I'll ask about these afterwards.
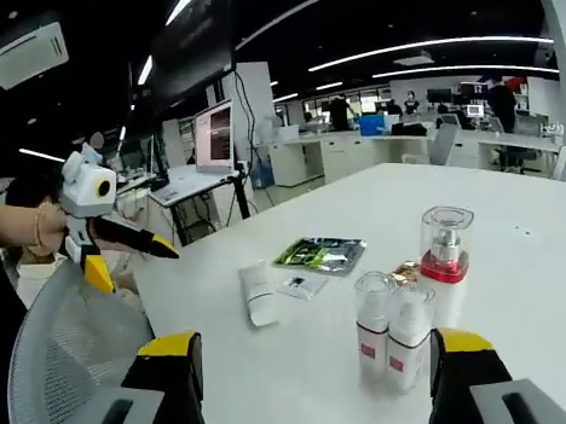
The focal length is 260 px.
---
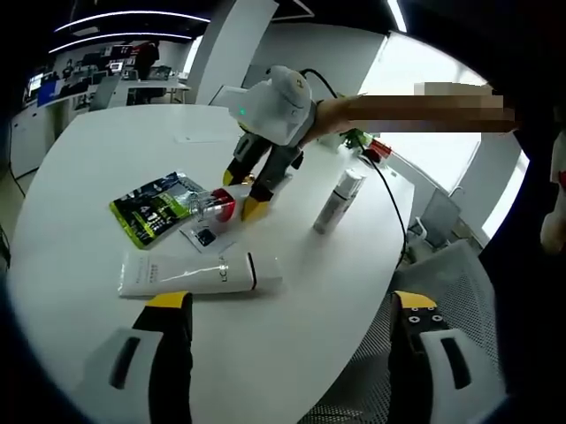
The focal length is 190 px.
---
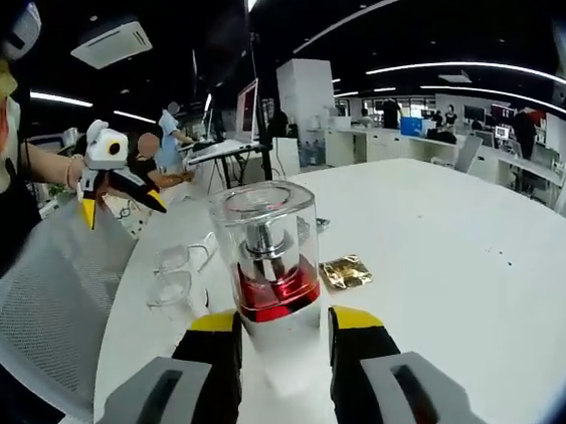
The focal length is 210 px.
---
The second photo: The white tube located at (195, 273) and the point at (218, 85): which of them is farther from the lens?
The point at (218, 85), it's more distant.
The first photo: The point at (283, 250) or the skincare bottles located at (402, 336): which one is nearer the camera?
The skincare bottles located at (402, 336) is nearer the lens.
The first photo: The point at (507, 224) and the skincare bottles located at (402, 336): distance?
48.1 centimeters
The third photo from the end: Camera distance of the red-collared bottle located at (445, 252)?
Maybe 16.1 centimeters.
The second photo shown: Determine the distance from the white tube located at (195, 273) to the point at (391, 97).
Roughly 29.5 centimeters.
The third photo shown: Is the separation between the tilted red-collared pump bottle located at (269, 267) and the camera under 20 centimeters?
Yes
